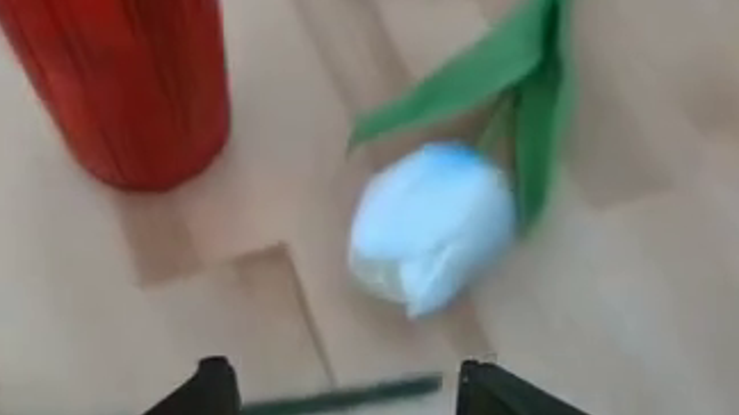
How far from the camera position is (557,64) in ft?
0.75

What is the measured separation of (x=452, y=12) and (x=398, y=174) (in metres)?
0.08

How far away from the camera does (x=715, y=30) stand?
257mm

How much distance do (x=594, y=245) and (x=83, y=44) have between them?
0.483 ft

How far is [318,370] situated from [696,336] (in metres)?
0.10

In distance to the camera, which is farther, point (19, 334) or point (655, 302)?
point (655, 302)

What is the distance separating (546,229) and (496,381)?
0.13 m

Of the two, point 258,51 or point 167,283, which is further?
point 258,51

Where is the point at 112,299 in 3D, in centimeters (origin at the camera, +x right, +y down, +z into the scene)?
(-7.1, 2.5, 19.7)

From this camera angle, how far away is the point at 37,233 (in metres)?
0.20

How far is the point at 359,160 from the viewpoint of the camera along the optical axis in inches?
8.80

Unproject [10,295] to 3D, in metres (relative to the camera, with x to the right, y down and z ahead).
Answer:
(-0.100, 0.024, 0.194)

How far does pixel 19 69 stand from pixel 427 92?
0.13 meters

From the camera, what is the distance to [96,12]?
5.99 inches

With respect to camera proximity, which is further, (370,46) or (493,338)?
(370,46)

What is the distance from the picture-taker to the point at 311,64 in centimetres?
23.7

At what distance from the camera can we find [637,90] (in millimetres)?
244

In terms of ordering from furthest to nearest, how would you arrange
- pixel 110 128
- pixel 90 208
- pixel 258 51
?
pixel 258 51, pixel 90 208, pixel 110 128

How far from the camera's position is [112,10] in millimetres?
154

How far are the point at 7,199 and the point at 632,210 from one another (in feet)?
0.60

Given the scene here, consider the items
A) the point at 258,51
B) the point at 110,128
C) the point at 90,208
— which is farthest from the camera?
the point at 258,51

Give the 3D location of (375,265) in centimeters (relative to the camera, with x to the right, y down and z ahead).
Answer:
(0.1, 1.5, 18.5)

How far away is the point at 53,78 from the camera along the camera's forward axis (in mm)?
167
